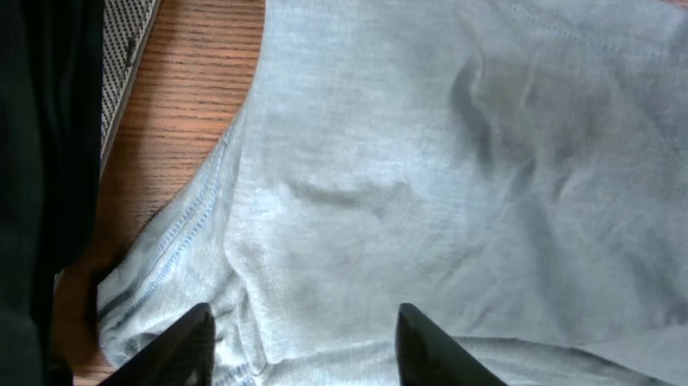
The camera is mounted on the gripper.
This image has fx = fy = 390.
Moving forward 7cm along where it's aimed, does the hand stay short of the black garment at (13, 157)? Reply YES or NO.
NO.
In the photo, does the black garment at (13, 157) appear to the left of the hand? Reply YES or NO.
YES.
